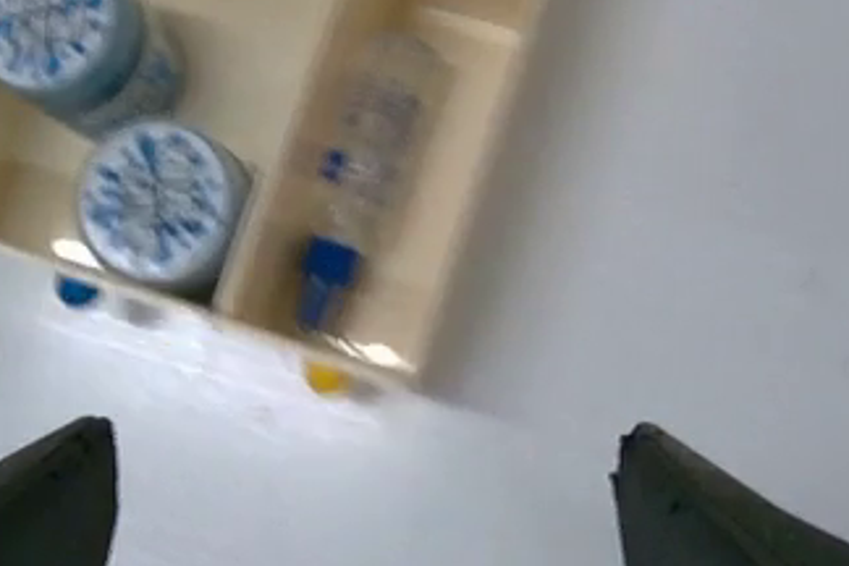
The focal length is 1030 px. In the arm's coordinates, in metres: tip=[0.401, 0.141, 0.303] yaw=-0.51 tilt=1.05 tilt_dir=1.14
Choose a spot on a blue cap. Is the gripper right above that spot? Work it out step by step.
Blue cap: at (331, 263)
Going straight down, the gripper lands at: (488, 479)
Offset right in the picture ≈ -0.062 m
Offset up in the picture ≈ 0.087 m
Picture right, in the arm's axes = (cos(yaw), sin(yaw)) = (cos(-0.51), sin(-0.51)) = (0.873, -0.488)
Picture up, in the arm's axes = (-sin(yaw), cos(yaw)) = (0.488, 0.873)
Move = offset right * picture right + offset up * picture up = -0.062 * (0.873, -0.488) + 0.087 * (0.488, 0.873) = (-0.012, 0.106) m
Goal = tip + move = (0.401, 0.141) + (-0.012, 0.106) = (0.389, 0.247) m
Distance to move = sqrt((-0.012)^2 + 0.106^2) = 0.107 m
Lined up (within 0.02 m)? 0.107 >= 0.02, so no
